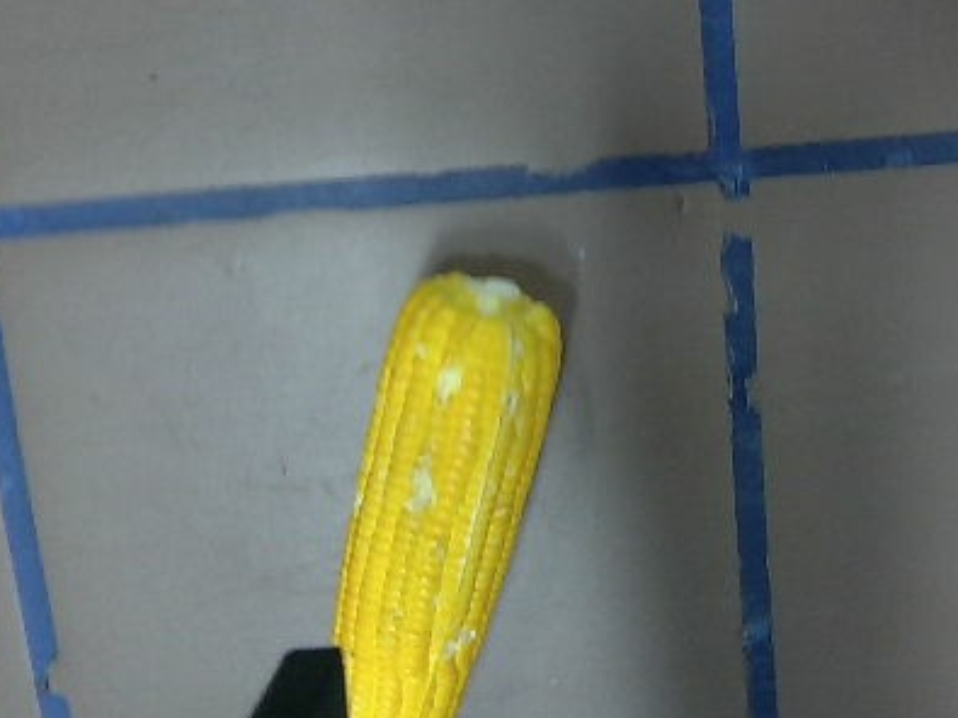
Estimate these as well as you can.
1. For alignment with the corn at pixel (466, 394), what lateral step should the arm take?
It comes to 4.9 centimeters to the left.
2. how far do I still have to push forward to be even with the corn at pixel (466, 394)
I'd say 15.5 centimeters.
